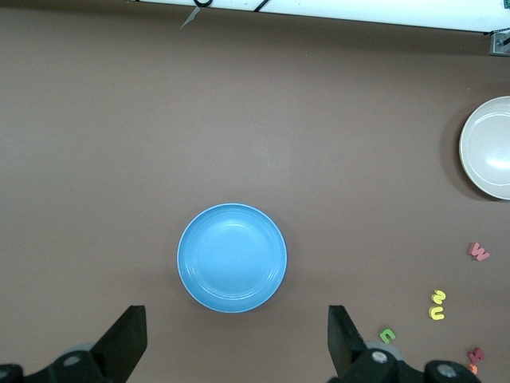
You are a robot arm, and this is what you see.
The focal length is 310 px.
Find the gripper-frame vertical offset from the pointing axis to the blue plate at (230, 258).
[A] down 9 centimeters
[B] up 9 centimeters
A
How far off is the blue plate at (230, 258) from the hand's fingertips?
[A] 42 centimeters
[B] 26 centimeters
A
